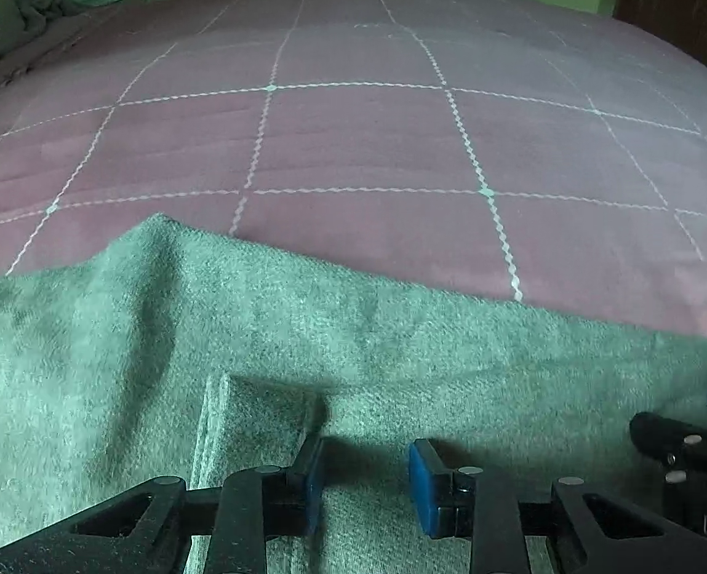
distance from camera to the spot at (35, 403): 16.2 cm
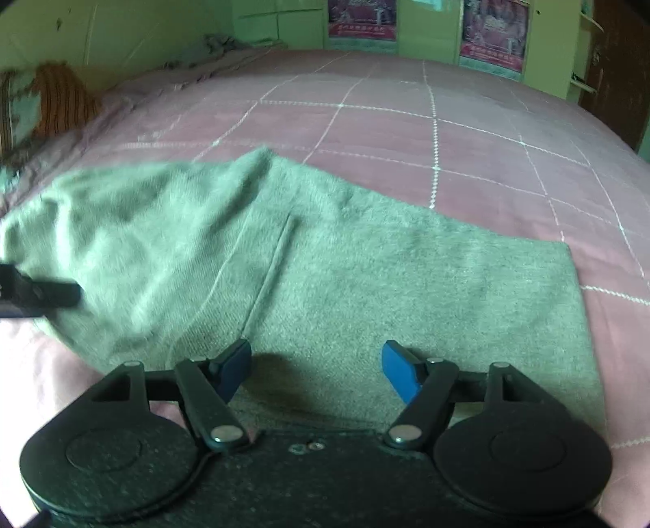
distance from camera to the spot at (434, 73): 73.2 cm
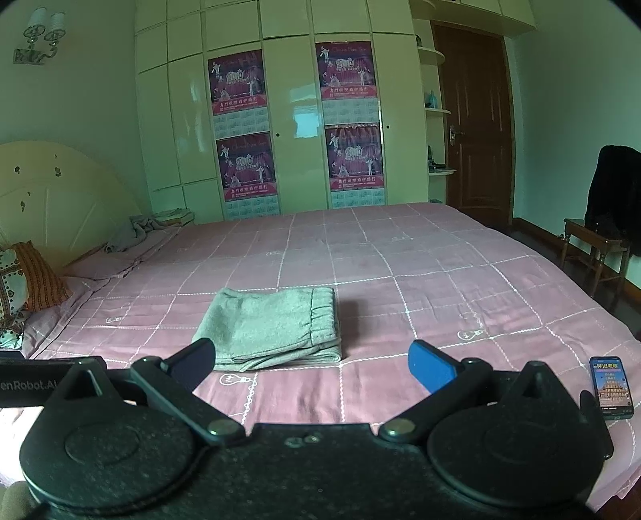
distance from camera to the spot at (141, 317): 71.6 cm
